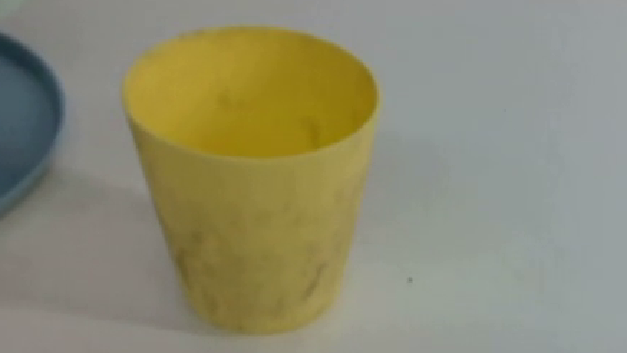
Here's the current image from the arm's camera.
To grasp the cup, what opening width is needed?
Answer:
Somewhere near 7.1 cm.
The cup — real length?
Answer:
Looks like 10.3 cm.
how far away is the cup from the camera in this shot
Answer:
Close to 24.8 cm.
